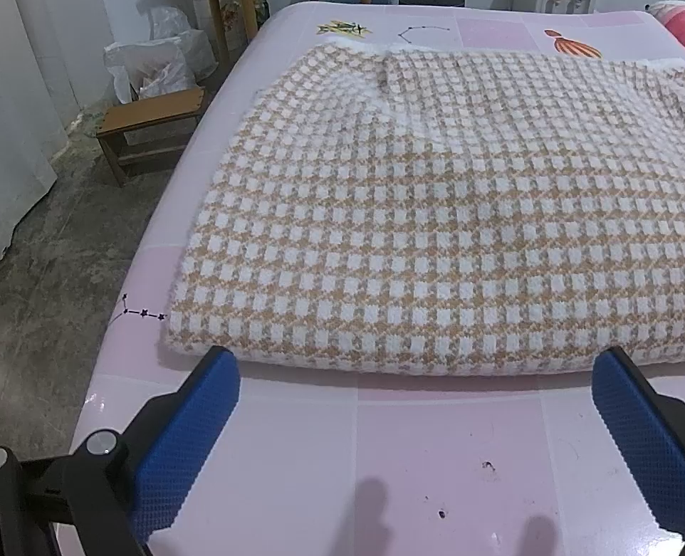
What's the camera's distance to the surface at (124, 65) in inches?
Depth: 45.8 in.
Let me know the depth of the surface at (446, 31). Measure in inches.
Close to 18.2 in.
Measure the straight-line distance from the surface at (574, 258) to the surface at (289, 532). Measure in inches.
Just about 7.5 in.
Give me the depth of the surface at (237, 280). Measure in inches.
Roughly 8.6 in from the viewpoint.
